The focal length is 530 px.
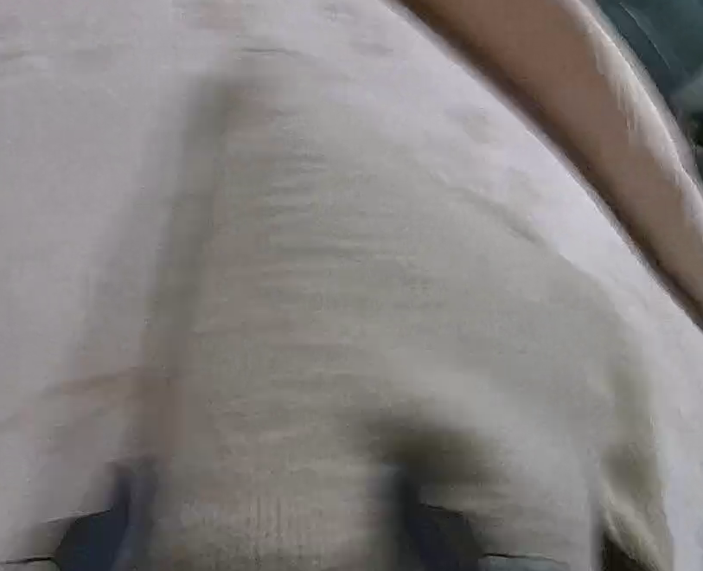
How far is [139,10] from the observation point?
24.3 cm

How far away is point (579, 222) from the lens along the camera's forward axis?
0.590m

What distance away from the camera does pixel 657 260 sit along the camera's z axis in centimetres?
87.9

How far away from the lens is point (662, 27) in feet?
4.522

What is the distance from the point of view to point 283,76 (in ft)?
0.976

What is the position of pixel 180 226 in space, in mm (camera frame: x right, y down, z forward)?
(-63, -23, 190)

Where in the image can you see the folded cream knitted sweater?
[320, 380]

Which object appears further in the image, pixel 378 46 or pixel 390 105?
pixel 378 46

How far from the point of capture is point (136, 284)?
6.48 inches

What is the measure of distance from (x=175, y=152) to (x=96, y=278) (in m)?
0.074

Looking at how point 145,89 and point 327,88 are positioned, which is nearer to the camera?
point 145,89

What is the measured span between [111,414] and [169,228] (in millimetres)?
75

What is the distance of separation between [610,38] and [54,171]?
74.6 centimetres

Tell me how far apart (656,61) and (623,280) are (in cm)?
132.0

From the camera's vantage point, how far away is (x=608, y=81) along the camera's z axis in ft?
2.138

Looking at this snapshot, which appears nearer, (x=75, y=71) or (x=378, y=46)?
(x=75, y=71)

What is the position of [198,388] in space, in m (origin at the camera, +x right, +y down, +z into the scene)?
(-0.045, 0.030, 0.151)

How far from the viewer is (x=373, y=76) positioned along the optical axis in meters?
0.389
